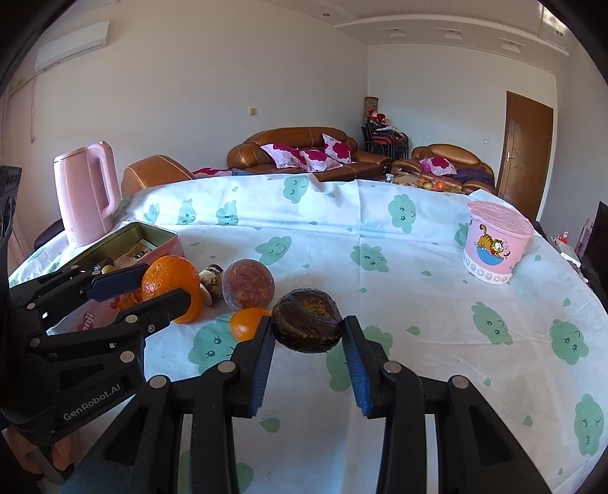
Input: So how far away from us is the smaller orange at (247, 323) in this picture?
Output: roughly 16.5 centimeters
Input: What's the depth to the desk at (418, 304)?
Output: roughly 21.4 centimeters
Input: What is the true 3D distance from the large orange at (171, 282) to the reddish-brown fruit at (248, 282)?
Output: roughly 6.6 centimeters
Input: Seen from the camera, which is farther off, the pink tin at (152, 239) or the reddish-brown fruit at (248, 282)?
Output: the pink tin
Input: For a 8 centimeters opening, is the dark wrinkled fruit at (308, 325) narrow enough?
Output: yes
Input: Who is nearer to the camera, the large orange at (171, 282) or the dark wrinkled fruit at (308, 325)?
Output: the dark wrinkled fruit
